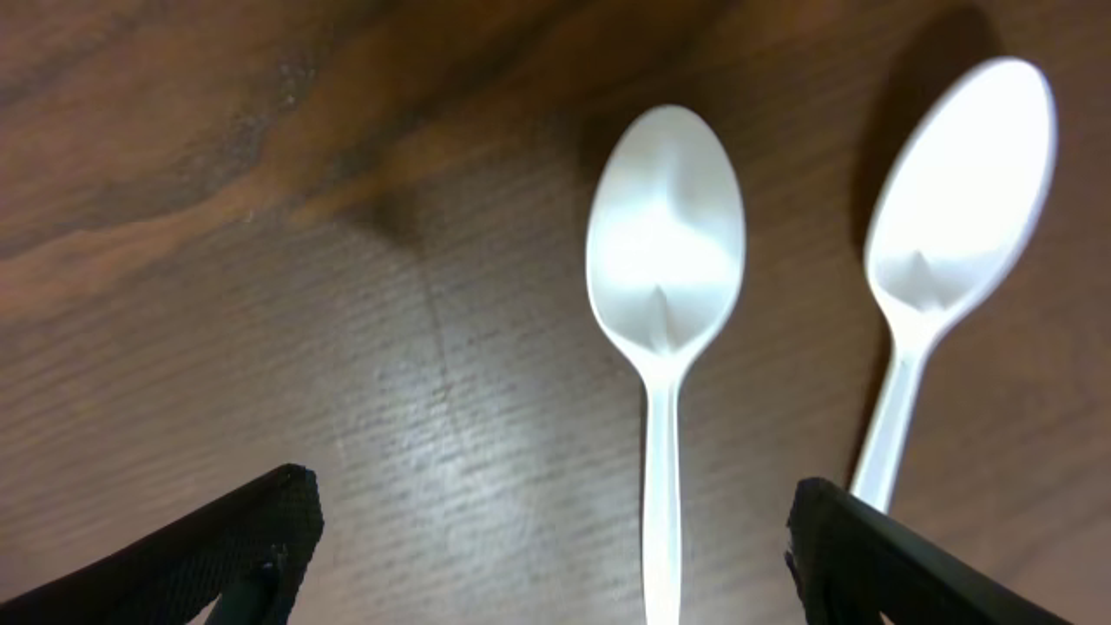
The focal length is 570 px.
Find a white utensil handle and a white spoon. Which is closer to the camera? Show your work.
White utensil handle: at (662, 530), depth ≈ 16.9 cm
White spoon: at (962, 197), depth ≈ 13.1 cm
Compare the depths: 13.1 < 16.9
Closer to the camera: white spoon
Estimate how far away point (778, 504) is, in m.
0.168
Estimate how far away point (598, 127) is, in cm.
13.5
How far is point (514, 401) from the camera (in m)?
0.156
